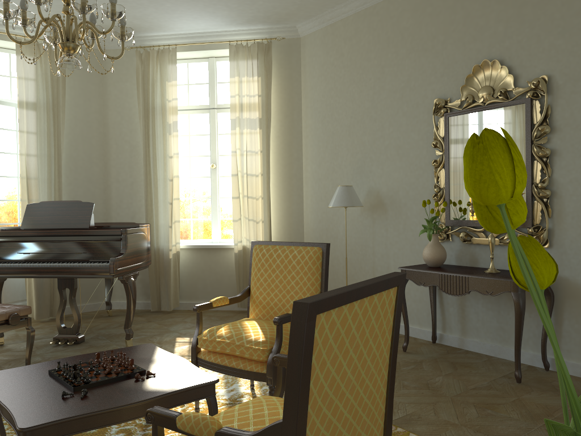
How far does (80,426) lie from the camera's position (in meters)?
2.08

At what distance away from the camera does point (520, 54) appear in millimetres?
4149

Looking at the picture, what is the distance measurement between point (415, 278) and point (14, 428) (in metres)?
3.23

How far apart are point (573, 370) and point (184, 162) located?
5170 millimetres

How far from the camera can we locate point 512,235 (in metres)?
0.33

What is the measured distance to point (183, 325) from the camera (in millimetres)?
5771

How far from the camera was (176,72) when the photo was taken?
645 cm

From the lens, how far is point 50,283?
20.6ft

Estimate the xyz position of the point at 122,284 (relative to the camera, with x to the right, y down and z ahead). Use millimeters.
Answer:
(-2272, 901, 6797)

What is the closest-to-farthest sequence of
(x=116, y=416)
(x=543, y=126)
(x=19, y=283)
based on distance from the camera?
(x=116, y=416) → (x=543, y=126) → (x=19, y=283)

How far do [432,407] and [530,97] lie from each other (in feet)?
8.28

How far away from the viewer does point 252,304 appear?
11.8 feet

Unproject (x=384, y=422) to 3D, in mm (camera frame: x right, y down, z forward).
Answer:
(340, 741, 1823)

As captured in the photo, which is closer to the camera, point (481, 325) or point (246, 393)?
point (246, 393)

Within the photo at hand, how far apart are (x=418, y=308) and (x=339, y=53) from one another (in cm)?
302

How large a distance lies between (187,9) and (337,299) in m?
5.21

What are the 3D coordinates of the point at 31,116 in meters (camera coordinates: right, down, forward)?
(-3.13, -1.22, 6.09)

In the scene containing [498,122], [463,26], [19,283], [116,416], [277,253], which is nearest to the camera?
[116,416]

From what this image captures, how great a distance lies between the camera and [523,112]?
408 cm

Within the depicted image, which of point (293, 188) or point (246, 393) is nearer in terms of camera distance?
point (246, 393)

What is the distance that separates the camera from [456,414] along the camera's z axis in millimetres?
3192

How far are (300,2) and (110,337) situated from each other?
164 inches
